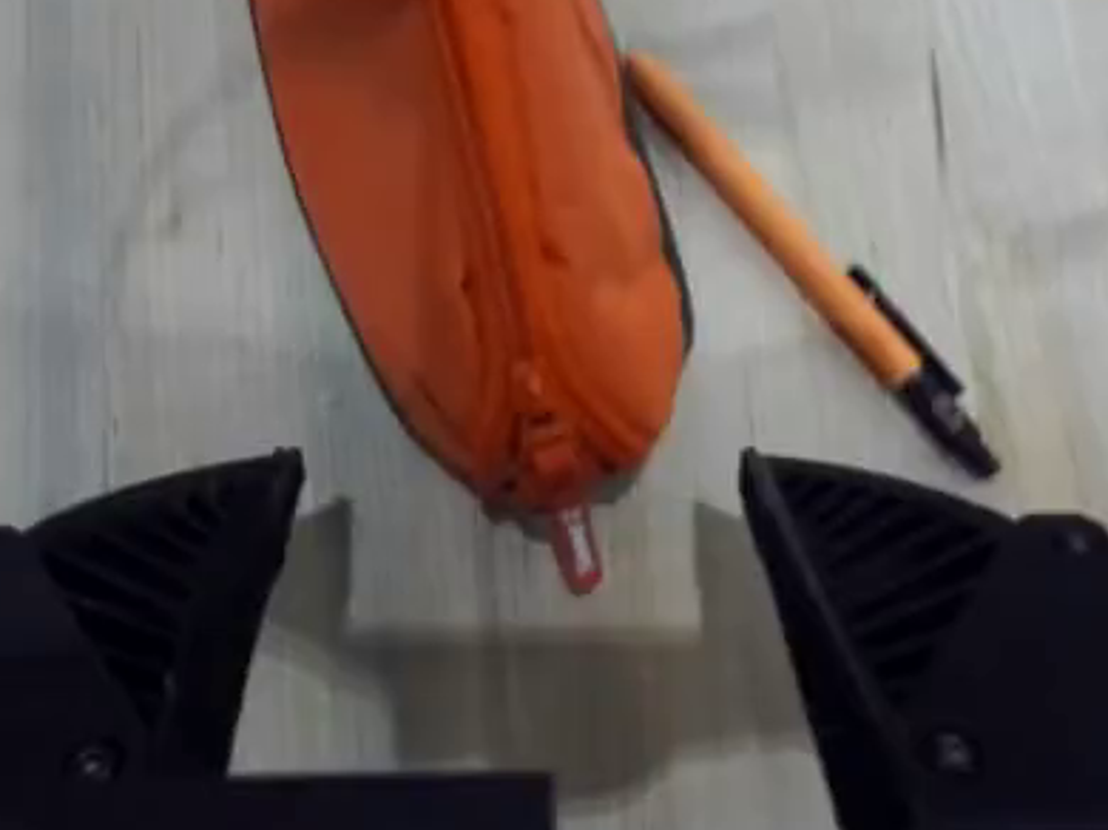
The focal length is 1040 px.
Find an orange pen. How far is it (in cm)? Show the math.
Pixel: (799, 262)
Edges: (634, 54), (996, 470)
Span in the image = √((996 - 634)² + (470 - 54)²) = 551 px
Physical span ≈ 14.6 cm
Distance = focal length · physical span / span in the image = 1040 · 14.6 / 551 = 27.6 cm
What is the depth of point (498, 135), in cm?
18.7
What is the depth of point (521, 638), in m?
0.27
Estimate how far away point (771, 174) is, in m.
0.29
